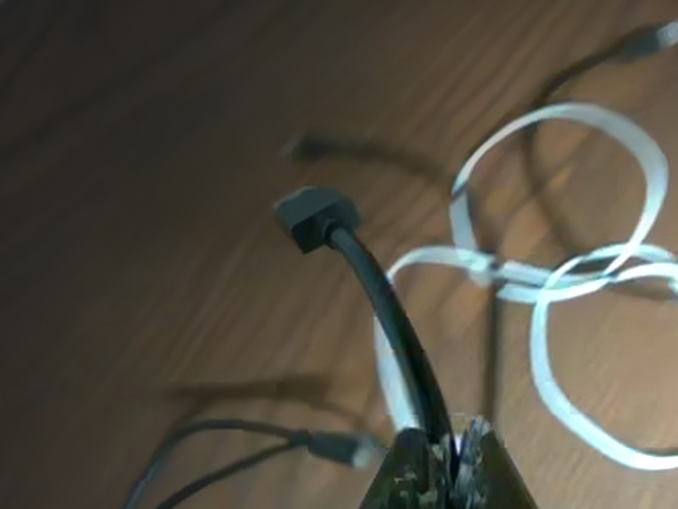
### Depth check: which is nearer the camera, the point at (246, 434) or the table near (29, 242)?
the point at (246, 434)

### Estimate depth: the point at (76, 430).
0.349 meters

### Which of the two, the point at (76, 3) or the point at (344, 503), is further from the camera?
the point at (76, 3)

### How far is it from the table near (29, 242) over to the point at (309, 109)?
0.171 meters

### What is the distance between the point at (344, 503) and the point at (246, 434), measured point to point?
0.060 meters

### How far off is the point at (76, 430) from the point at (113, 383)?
0.028 meters

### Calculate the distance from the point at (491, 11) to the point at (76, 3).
0.262 meters

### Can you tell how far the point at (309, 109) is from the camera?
0.399 meters

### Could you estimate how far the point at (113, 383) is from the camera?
0.356 meters

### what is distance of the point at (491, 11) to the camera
0.409 meters

